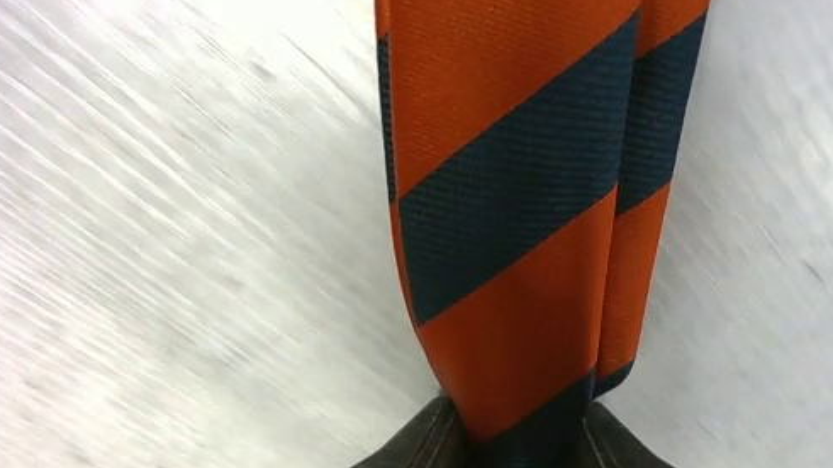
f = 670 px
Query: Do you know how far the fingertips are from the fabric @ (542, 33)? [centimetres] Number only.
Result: 8.3
